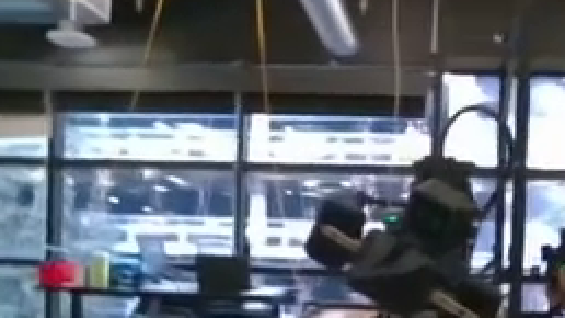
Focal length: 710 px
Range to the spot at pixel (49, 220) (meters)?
5.13 metres

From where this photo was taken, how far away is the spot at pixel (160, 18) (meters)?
5.28 metres

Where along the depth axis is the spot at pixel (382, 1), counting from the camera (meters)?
5.04 metres

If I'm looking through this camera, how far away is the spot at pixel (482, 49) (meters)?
4.86 metres

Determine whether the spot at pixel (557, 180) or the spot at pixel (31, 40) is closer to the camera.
the spot at pixel (557, 180)

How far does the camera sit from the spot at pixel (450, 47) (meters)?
4.89 metres

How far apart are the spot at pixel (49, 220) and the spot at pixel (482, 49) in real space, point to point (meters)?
3.19 metres

